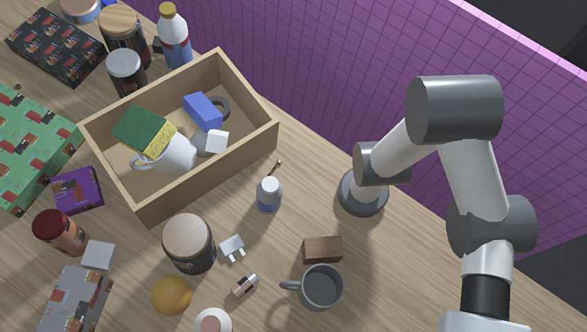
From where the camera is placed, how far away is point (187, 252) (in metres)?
0.74

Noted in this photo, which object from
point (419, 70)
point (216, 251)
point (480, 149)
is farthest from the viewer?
point (419, 70)

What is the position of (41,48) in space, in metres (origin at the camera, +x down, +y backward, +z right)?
(-0.245, -0.986, -0.523)

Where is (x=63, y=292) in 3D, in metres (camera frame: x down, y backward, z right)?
(0.206, -0.771, -0.373)

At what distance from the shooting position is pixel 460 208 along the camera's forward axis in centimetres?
58.0

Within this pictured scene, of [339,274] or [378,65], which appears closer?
[339,274]

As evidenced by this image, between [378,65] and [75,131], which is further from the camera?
[378,65]

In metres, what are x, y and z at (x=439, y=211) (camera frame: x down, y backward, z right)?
(0.162, -1.701, 0.523)

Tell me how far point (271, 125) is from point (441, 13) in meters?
0.47

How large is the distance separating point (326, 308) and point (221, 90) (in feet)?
1.66

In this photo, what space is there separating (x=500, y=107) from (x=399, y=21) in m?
0.68

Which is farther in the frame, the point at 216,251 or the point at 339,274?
the point at 216,251

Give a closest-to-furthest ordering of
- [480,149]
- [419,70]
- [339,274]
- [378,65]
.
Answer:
[480,149] < [339,274] < [419,70] < [378,65]

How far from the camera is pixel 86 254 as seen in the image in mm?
847

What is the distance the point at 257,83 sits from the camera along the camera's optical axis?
71.12 inches

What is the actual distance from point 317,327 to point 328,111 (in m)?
0.92

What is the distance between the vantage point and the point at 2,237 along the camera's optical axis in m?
0.87

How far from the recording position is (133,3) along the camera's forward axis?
193.5 centimetres

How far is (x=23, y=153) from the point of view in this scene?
879 mm

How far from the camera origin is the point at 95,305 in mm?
795

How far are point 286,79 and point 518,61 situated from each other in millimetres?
821

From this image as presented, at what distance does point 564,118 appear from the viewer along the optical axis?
41.00 inches

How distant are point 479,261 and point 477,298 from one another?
0.04m
